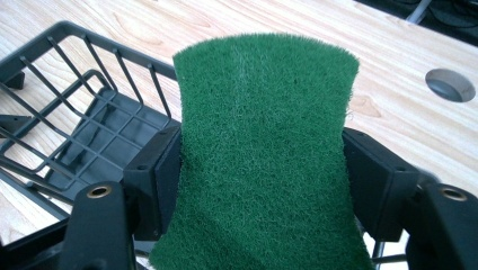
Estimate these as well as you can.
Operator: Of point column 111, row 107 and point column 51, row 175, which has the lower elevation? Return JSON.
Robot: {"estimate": "point column 51, row 175"}
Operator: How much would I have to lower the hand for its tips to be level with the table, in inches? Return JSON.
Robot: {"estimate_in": 4.0}
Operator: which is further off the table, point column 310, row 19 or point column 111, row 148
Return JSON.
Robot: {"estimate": "point column 111, row 148"}
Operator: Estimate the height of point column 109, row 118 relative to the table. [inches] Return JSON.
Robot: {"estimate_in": 1.5}
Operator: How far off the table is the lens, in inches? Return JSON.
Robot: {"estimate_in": 7.9}
